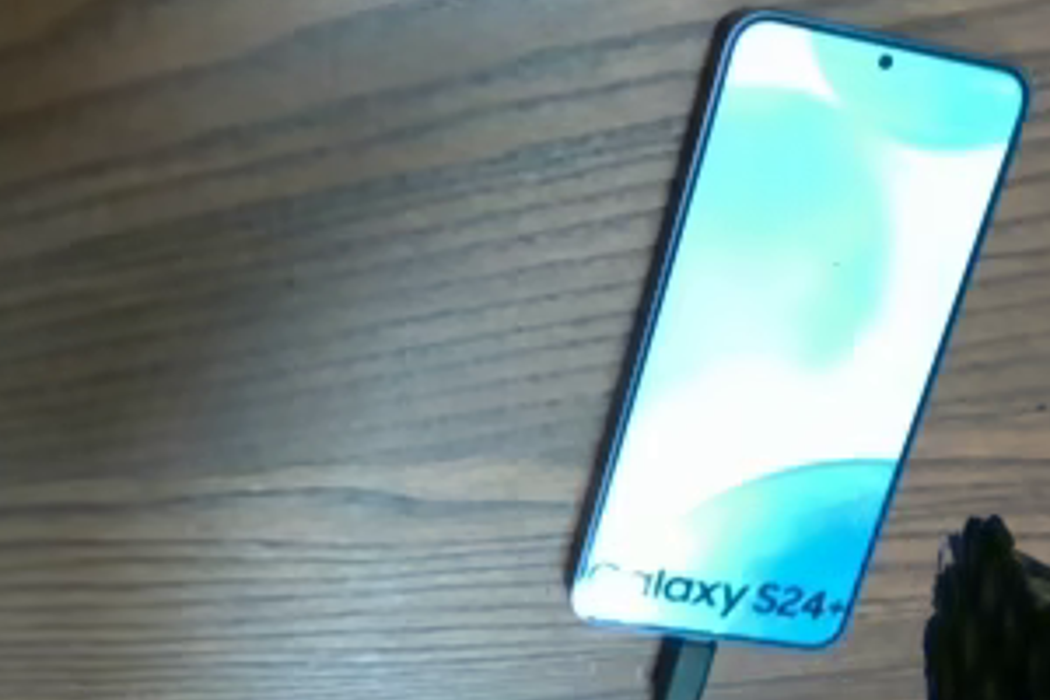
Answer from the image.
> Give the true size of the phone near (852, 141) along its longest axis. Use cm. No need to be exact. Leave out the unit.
16
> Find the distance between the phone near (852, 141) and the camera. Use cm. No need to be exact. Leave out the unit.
26
